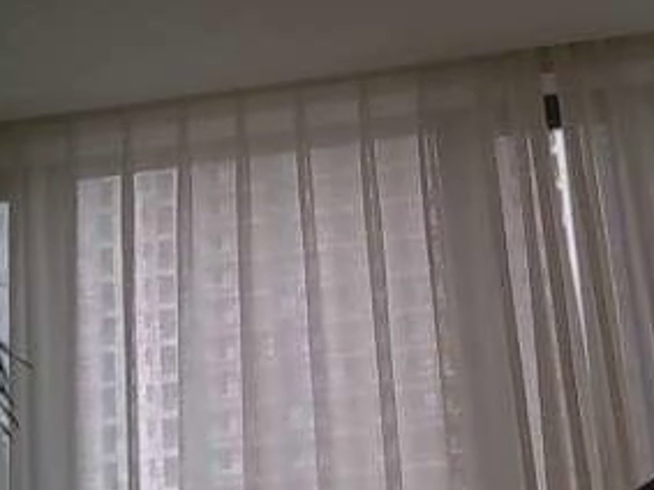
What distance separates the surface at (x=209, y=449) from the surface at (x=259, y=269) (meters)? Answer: approx 0.56 m
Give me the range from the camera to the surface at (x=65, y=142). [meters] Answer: Roughly 3.04 m from the viewpoint.
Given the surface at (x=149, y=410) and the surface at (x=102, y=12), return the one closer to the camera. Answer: The surface at (x=102, y=12), I think.
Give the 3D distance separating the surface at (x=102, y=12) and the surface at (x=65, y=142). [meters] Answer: About 0.83 m apart.
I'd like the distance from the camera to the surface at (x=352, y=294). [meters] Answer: Its depth is about 2.69 m.
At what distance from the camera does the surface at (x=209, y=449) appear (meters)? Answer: 2.64 m or so.
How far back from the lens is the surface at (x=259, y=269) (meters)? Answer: About 2.77 m from the camera.
